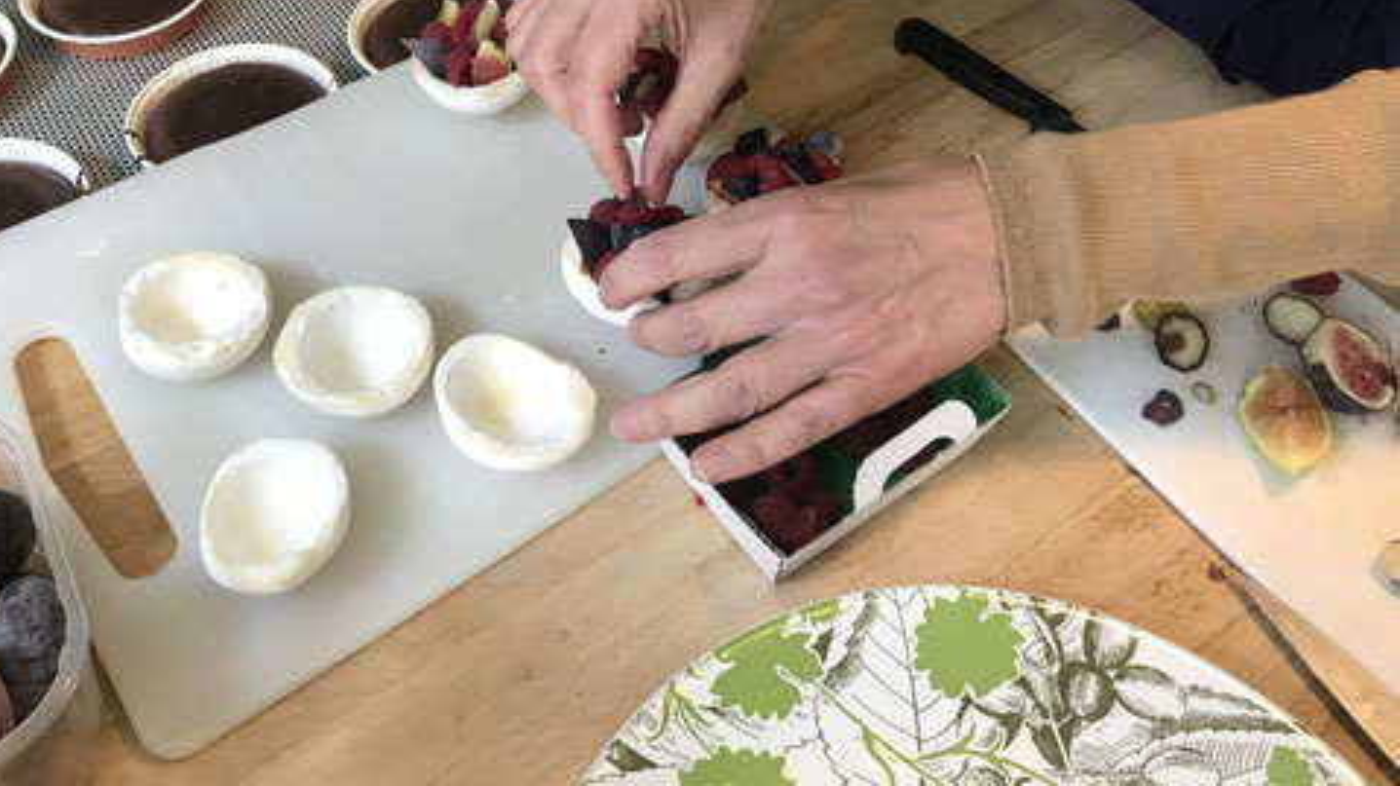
Is distance camera to the white bowl located at <203, 68> smaller than 200 centimetres? Reply YES or NO.
=> YES.
Is the white cutting board located at <398, 463> at a shallower depth than the fresh fig located at <24, 638>? Reply YES or NO.
=> NO.
Find the real distance, not the image one, between the fresh fig located at <24, 638> and the halved fig located at <1284, 419>.
=> 49.5 centimetres.
